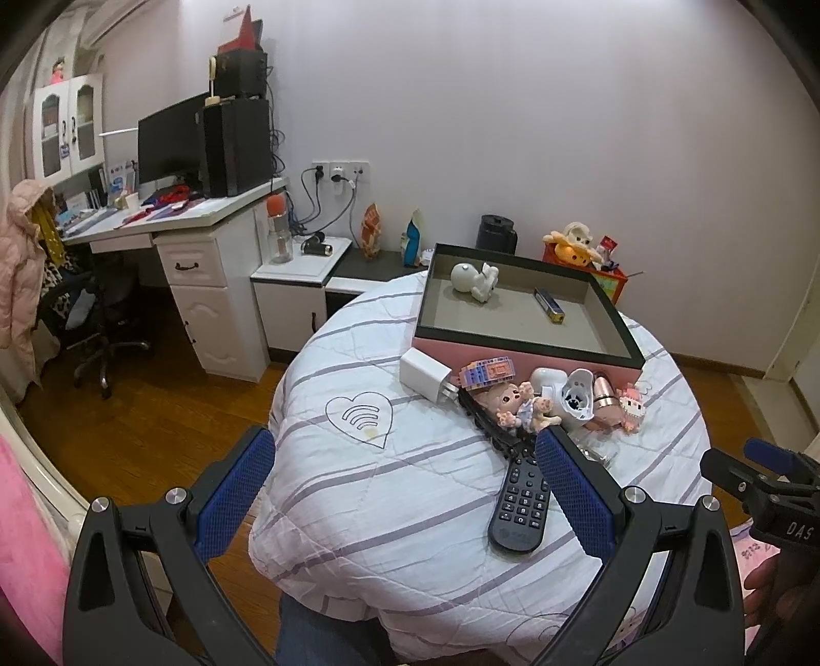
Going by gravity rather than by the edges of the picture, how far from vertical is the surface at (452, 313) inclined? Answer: Roughly 89°.
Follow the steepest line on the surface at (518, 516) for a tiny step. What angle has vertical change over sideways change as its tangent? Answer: Roughly 3°.
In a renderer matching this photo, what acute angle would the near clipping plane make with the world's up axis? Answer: Roughly 38°.
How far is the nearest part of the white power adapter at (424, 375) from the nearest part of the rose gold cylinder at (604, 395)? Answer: Roughly 14.5 cm.
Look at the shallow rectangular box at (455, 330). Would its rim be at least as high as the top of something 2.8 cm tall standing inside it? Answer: Yes.
